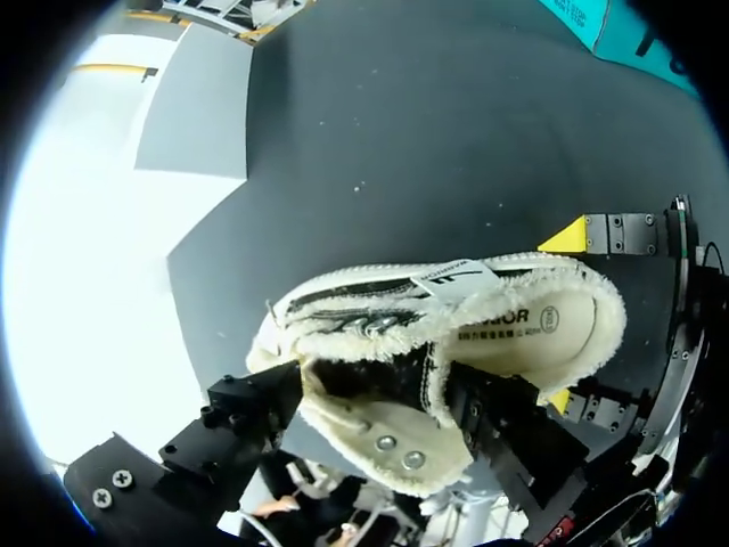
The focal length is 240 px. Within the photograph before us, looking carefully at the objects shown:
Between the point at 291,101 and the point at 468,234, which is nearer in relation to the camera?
the point at 468,234

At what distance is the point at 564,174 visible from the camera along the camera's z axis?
0.110 m

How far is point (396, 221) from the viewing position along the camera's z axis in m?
0.169

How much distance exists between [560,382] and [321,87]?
0.991 ft

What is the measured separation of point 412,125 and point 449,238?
90 millimetres

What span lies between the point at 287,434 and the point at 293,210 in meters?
0.300

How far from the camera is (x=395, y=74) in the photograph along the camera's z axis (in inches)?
5.78

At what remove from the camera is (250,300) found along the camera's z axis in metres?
0.258

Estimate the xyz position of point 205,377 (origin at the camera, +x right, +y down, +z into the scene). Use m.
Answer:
(-0.352, 0.208, 0.393)

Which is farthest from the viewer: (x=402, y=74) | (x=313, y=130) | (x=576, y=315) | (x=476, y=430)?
(x=313, y=130)

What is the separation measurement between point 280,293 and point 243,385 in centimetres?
16.7

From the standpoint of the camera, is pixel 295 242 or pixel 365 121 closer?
pixel 365 121

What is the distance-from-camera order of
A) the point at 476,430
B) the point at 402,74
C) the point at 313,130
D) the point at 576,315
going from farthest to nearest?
the point at 313,130 → the point at 402,74 → the point at 576,315 → the point at 476,430

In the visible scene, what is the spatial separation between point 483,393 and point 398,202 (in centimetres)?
13.7

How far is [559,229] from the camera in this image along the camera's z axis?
11.9cm

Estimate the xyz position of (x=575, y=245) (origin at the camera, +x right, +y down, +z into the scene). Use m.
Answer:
(0.109, -0.018, 0.093)

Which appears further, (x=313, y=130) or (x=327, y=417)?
(x=313, y=130)

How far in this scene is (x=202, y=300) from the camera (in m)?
0.327

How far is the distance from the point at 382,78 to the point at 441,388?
228 mm

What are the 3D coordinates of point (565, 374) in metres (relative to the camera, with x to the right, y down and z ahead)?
(0.109, 0.053, 0.094)

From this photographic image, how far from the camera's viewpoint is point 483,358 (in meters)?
0.133

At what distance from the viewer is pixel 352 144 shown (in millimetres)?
174

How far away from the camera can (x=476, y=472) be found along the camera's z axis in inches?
6.40
